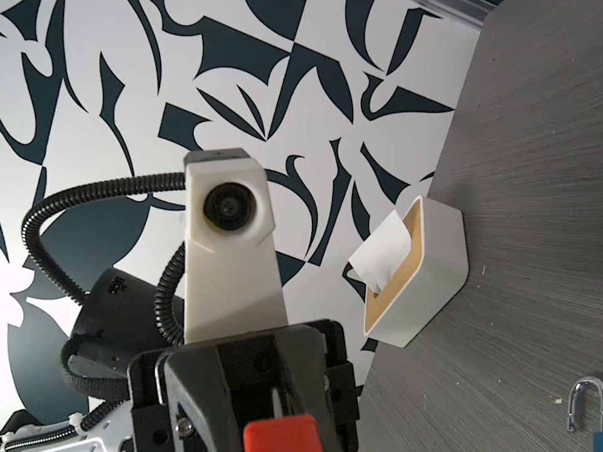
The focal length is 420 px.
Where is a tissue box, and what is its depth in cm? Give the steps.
Pixel: (428, 280)
Opposite edges: (385, 342), (455, 209)
Size in pixels = √((455 - 385)² + (342 - 209)²) = 150 px
Actual size ≈ 19.5 cm
Depth = focal length × actual size / size in pixels = 420 × 19.5 / 150 = 54.6 cm
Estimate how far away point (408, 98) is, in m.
0.755
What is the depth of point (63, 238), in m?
0.724
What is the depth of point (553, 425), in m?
0.314
